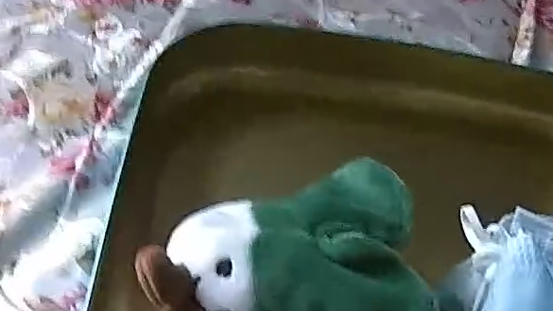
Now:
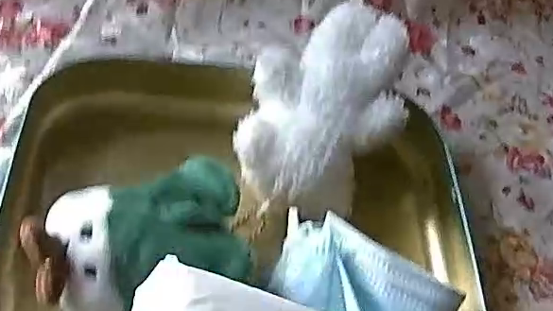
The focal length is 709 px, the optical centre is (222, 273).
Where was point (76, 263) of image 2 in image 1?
[208, 306]
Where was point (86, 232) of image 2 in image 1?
[223, 268]
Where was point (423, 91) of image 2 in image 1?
out of view
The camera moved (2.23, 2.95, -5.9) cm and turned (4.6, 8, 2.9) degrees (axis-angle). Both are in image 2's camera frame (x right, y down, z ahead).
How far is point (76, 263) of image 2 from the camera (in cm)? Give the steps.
Match in image 1: (208, 306)
Lens distortion: small
Corrected for the turn = (208, 306) rotated by (-4.6, -8, -2.9) degrees = (111, 367)
Disparity in y = 367 − 263 = 104 px
Pixels from centre = 367 − 273 = 94 px
Depth = (focal length × move down − pixels from centre × move ahead) / disparity = (709 × 2.95 − 94 × (-5.9)) / 104 = (2091.55 − (-554.6)) / 104 = 2646.15 / 104 = 25.4 cm
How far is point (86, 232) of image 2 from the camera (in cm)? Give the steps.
Match in image 1: (223, 268)
Lens distortion: small
Corrected for the turn = (223, 268) rotated by (-4.6, -8, -2.9) degrees = (124, 328)
Disparity in y = 328 − 232 = 96 px
Pixels from centre = 328 − 273 = 55 px
Depth = (focal length × move down − pixels from centre × move ahead) / disparity = (709 × 2.95 − 55 × (-5.9)) / 96 = (2091.55 − (-324.5)) / 96 = 2416.05 / 96 = 25.2 cm
